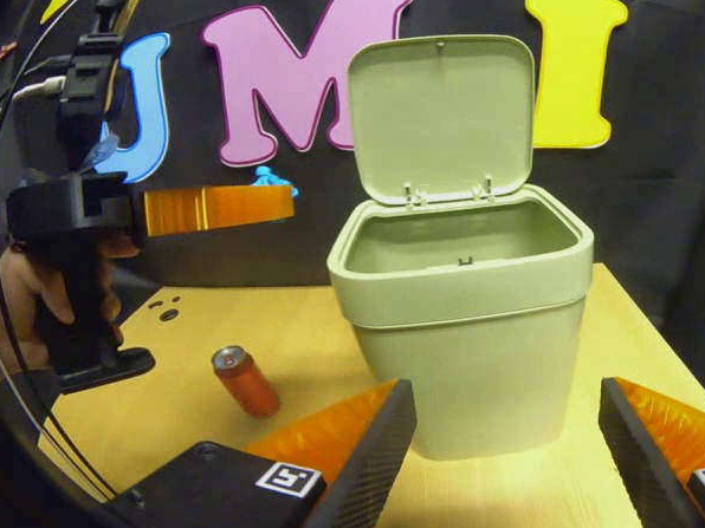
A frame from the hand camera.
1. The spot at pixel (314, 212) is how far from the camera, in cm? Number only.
70.6
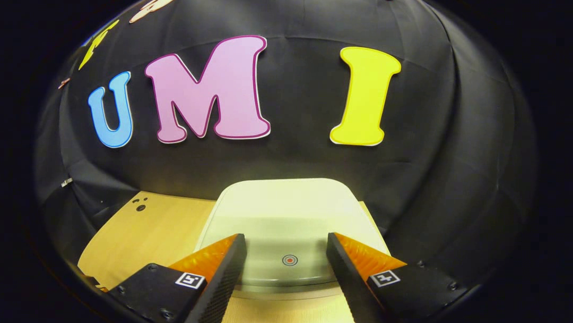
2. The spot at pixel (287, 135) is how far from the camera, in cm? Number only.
43.7
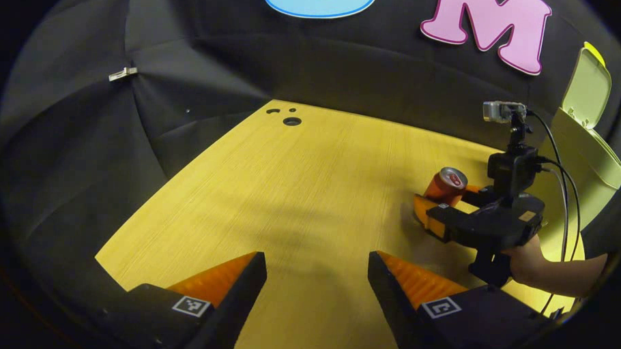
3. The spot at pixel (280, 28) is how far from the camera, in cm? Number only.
45.0
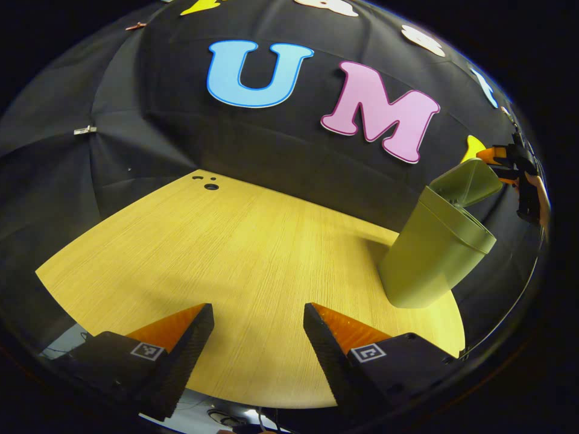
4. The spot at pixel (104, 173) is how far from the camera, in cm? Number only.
47.2
